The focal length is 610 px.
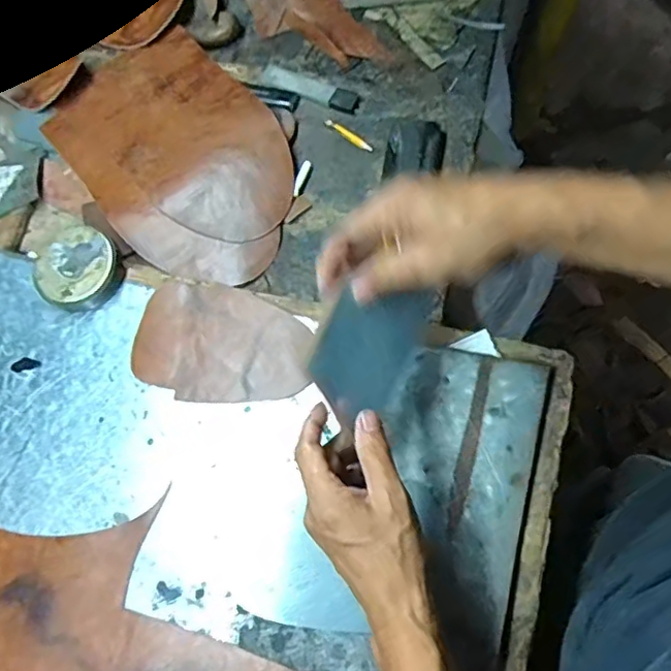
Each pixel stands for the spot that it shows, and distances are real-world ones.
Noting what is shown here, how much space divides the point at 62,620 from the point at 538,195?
460mm

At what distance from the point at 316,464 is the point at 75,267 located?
0.303m

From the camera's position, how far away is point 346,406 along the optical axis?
431 mm

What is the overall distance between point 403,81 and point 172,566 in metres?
0.524

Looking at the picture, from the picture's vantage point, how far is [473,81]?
0.646 meters

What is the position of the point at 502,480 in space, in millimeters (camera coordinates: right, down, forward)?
(125, 109, 455)

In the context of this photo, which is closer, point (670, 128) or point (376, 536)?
point (376, 536)

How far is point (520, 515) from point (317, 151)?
0.390 meters

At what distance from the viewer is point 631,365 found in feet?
4.577

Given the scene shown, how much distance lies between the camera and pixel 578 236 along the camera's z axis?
1.105ft

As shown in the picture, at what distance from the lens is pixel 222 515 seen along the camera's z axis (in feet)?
1.583

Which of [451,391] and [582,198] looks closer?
[582,198]

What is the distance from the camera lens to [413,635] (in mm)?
348

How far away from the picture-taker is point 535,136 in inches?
56.62

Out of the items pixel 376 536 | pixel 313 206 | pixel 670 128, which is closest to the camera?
pixel 376 536

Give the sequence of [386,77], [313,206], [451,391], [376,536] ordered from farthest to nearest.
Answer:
1. [386,77]
2. [313,206]
3. [451,391]
4. [376,536]

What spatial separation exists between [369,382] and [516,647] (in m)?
0.213

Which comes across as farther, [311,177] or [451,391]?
[311,177]

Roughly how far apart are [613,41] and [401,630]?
169.0cm

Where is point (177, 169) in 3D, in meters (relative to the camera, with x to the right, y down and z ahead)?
(-0.157, -0.164, 0.602)

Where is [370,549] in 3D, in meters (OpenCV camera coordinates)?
(0.021, 0.130, 0.370)

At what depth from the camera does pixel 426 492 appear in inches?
18.17

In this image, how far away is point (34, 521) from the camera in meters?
0.499
